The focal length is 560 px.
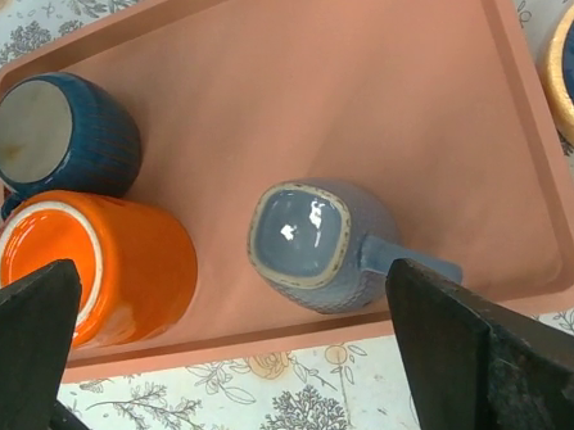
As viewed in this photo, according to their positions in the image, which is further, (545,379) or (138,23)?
(138,23)

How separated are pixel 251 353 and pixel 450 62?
19.3 cm

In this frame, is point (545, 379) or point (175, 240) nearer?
point (545, 379)

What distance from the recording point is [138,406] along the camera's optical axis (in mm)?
362

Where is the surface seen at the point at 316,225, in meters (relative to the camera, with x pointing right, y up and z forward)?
(0.011, -0.004, 0.230)

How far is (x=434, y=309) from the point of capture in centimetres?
12.1

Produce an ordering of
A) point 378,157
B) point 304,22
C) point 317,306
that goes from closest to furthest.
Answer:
1. point 317,306
2. point 378,157
3. point 304,22

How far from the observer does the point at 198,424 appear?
1.142ft

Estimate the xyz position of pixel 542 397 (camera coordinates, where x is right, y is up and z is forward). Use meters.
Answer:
(0.035, -0.025, 0.080)

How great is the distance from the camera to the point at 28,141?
31.2 centimetres

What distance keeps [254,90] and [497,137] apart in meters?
0.142

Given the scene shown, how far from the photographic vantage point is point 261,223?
0.236 m

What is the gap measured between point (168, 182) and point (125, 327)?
106 mm

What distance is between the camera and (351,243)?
0.228 meters

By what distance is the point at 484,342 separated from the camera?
0.097m

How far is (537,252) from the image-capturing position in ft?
0.949

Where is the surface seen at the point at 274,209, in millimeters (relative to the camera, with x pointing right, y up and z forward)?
(-6, 2, 235)

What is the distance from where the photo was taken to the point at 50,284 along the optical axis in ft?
0.405

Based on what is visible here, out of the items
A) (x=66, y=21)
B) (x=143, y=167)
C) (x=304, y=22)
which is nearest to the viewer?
(x=304, y=22)

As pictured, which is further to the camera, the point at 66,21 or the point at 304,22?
the point at 66,21

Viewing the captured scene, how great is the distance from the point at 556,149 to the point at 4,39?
0.407 meters

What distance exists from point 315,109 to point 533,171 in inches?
4.78

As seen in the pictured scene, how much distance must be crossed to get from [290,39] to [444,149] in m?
0.114
